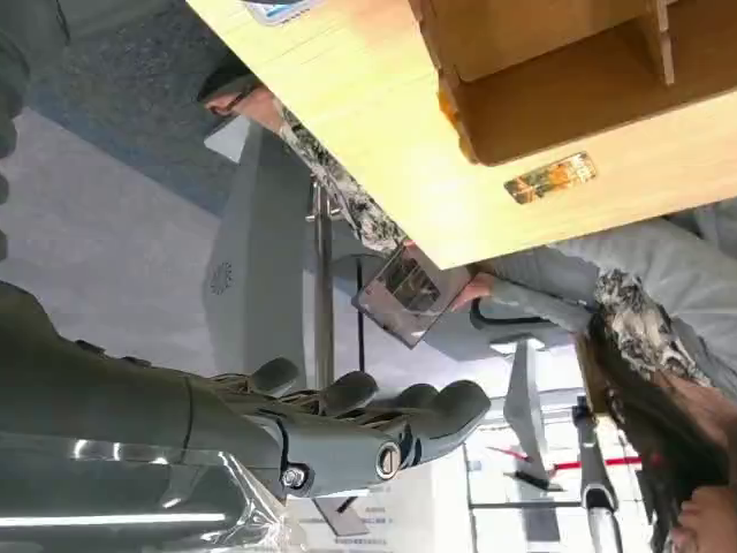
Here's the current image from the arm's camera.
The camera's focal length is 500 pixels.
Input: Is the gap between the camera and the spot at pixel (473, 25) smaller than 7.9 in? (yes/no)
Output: No
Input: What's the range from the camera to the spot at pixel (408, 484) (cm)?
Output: The spot at pixel (408, 484) lies at roughly 441.0 cm from the camera.
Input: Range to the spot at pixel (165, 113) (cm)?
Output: From the viewpoint of this photo, the spot at pixel (165, 113) is 139.7 cm away.
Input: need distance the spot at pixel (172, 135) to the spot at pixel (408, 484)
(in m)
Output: The spot at pixel (408, 484) lies at a distance from the spot at pixel (172, 135) of about 3.822 m.
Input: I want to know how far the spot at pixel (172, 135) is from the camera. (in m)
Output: The spot at pixel (172, 135) has a depth from the camera of 1.485 m.
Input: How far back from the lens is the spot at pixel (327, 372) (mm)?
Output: Along the camera's viewing axis, the spot at pixel (327, 372) is 1466 mm out.
